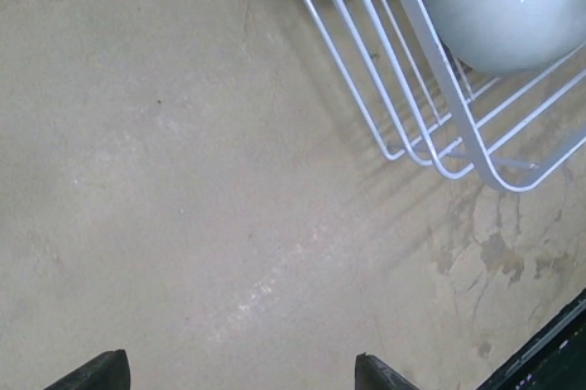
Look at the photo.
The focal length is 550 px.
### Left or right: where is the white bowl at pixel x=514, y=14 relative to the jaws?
right

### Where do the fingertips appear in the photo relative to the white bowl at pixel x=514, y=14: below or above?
below

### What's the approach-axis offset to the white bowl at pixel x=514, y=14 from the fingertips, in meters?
0.22

